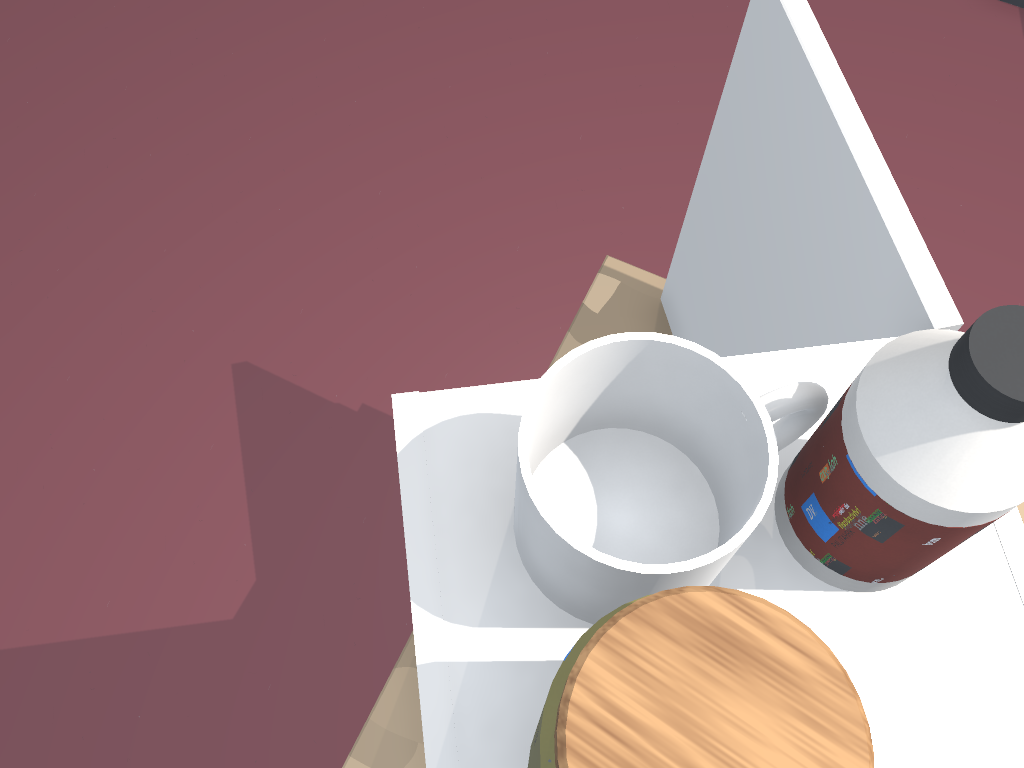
> How far away does the mug at (645, 468) sit from the point where this was shot, in m? Tell me briefly.
It's roughly 0.39 m from the lens.
> What's the range from the camera to the bottle at (911, 456), in m? Tell me briefly.
The camera is 0.29 m from the bottle at (911, 456).
> So how far away from us is the spot at (181, 229) in this picture, in m? Tell me briefly.
The camera is 1.68 m from the spot at (181, 229).
